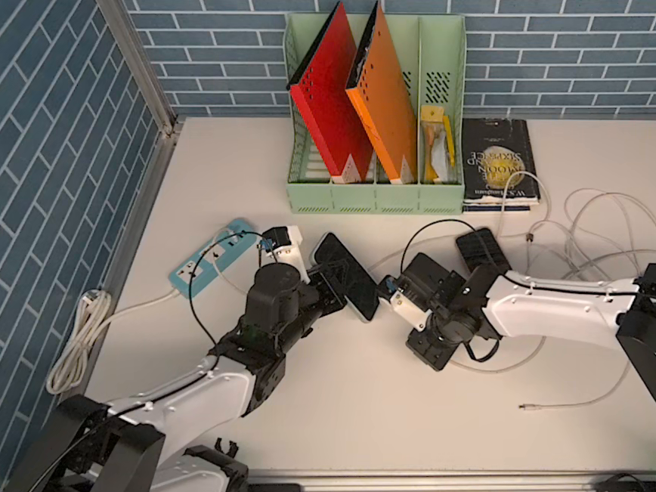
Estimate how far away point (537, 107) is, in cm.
126.0
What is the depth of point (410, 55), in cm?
109.6
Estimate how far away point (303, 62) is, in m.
0.887
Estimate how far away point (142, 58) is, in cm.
111.3
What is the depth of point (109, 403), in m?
0.480
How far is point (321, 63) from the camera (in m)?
0.902
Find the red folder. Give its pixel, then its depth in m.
(318, 85), 0.885 m
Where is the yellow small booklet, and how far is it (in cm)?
(439, 137), 115.0 cm
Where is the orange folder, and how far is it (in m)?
(375, 88), 0.892 m
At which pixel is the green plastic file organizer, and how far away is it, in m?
(429, 51), 1.090 m
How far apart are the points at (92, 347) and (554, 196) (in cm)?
86.6
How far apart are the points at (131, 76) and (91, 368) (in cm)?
56.8
